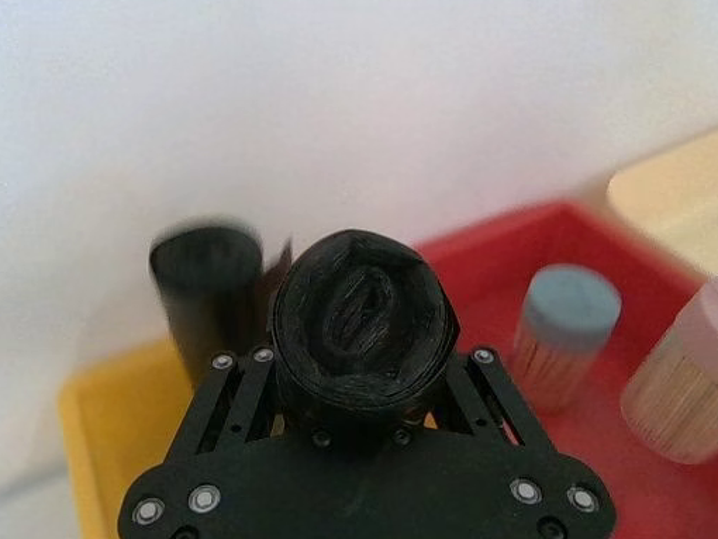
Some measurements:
1. Could you estimate how far the spot at pixel column 711, row 134 is from the camera?
Options: 50.2 cm | 71.9 cm
50.2 cm
2. Which object lies further away from the lens, the spot at pixel column 477, row 111 or the spot at pixel column 642, row 186?
Options: the spot at pixel column 477, row 111 | the spot at pixel column 642, row 186
the spot at pixel column 642, row 186
3. What depth would a depth sensor at the camera report for the spot at pixel column 100, row 7?
Options: 20.0 cm | 13.6 cm
20.0 cm
4. Need depth of the spot at pixel column 548, row 56 from the camera.
Options: 23.6 cm | 35.4 cm
35.4 cm
5. Work out how far the spot at pixel column 544, row 166 is from the camera's viewpoint.
Options: 14.4 cm | 42.0 cm | 71.7 cm | 24.6 cm
42.0 cm
6. Where along the depth axis is the spot at pixel column 110, row 251, counting from the camera?
Options: 26.9 cm | 48.4 cm
26.9 cm
7. How far apart, point to point, are the spot at pixel column 477, row 111 and the spot at pixel column 711, row 134?
Options: 16.0 cm | 28.5 cm
28.5 cm
